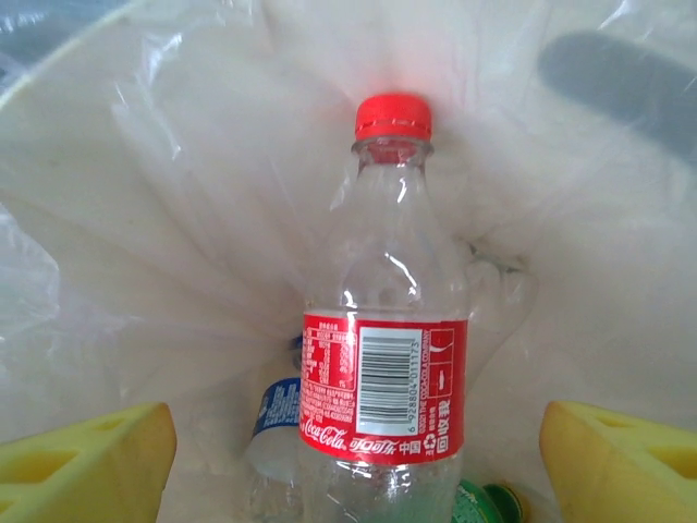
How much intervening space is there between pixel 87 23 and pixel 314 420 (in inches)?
5.51

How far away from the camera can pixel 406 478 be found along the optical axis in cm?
13.8

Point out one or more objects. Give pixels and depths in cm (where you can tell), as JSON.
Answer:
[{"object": "blue label", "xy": [280, 405], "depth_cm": 25.8}, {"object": "red cap", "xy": [393, 114], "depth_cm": 15.9}, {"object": "cola bottle", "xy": [383, 328], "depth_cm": 14.2}, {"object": "bag", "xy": [163, 174]}]

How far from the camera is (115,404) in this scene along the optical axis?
158 mm

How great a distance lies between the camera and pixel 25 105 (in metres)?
0.12

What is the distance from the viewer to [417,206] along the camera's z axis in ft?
0.55

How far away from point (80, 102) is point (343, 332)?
0.11 m

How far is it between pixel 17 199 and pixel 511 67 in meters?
0.16

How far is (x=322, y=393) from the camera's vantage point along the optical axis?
14.7cm

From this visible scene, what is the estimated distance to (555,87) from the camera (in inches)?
5.16

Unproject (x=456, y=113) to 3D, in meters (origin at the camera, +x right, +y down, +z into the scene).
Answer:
(0.040, -0.057, 0.159)

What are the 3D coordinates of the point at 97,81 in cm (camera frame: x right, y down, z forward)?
(-7.8, -5.7, 13.0)

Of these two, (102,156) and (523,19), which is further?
(102,156)

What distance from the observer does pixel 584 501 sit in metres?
0.08

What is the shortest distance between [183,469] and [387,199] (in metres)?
0.17

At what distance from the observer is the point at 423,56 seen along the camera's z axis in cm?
14.0

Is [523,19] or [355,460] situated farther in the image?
[355,460]
